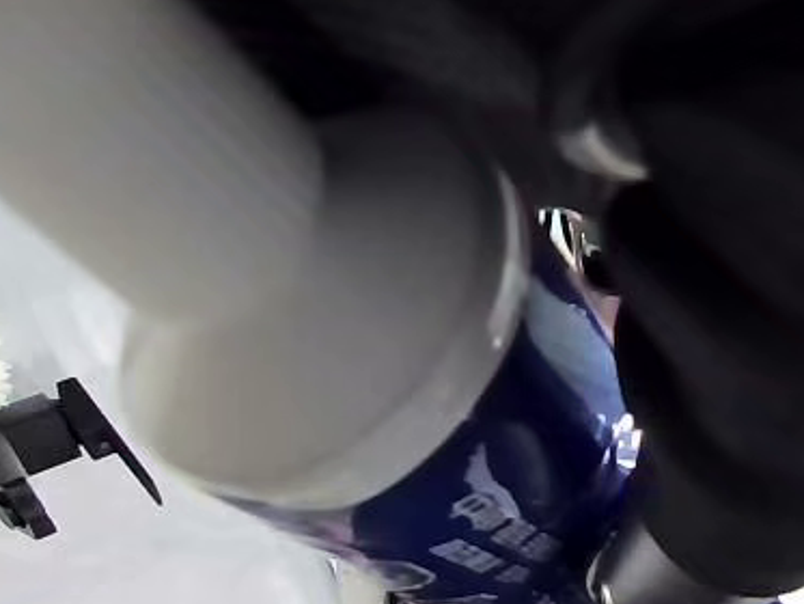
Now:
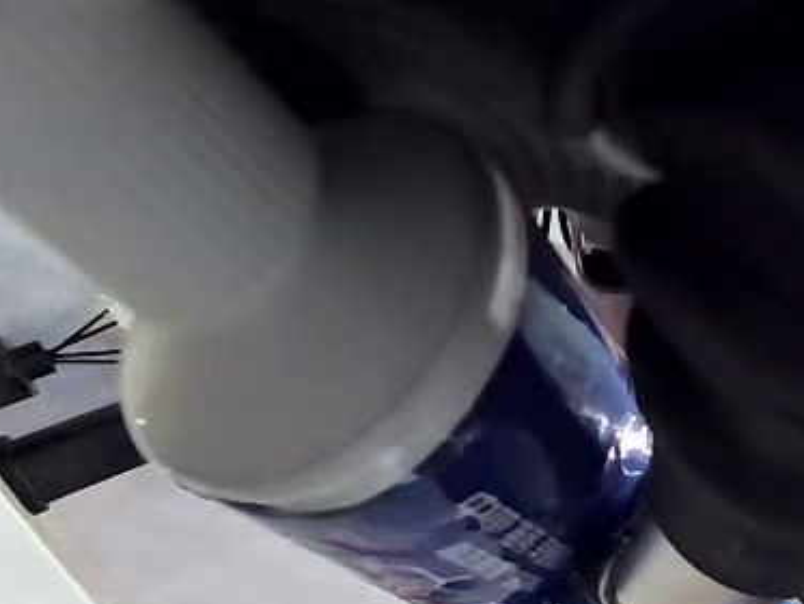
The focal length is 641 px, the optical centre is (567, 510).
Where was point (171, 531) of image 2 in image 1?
[12, 573]
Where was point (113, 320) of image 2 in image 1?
out of view
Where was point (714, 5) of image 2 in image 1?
on the gripper
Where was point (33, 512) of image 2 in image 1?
out of view
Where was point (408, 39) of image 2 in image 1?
on the gripper
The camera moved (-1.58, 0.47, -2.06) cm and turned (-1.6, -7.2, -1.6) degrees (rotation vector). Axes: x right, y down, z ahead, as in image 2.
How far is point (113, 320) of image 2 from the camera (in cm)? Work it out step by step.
In image 1: out of view, so can't triangulate
Depth by eye ≈ 46.7 cm
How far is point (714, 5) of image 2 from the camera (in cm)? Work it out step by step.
In image 1: it moves with the camera, so can't triangulate
Depth by eye ≈ 4.5 cm
